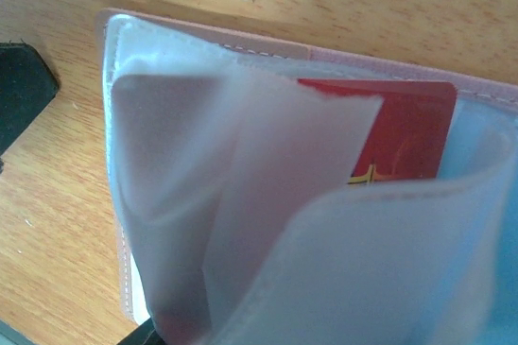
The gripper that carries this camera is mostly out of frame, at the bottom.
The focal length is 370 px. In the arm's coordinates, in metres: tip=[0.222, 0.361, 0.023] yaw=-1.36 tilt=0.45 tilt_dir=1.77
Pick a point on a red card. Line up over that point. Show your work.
Red card: at (403, 148)
Spot straight below the gripper: (275, 329)
Gap right in the image ≈ 0.024 m
Gap up in the image ≈ 0.049 m
Image right, in the arm's axes = (cos(yaw), sin(yaw)) = (cos(-1.36), sin(-1.36)) = (0.209, -0.978)
Image up, in the arm's axes = (-sin(yaw), cos(yaw)) = (0.978, 0.209)
Move = gap right * image right + gap up * image up = 0.024 * (0.209, -0.978) + 0.049 * (0.978, 0.209) = (0.053, -0.013) m
New position = tip + move = (0.222, 0.361) + (0.053, -0.013) = (0.275, 0.348) m
Length of the move = sqrt(0.053^2 + (-0.013)^2) = 0.055 m
Already lined up (within 0.02 m)? 0.055 >= 0.02, so no
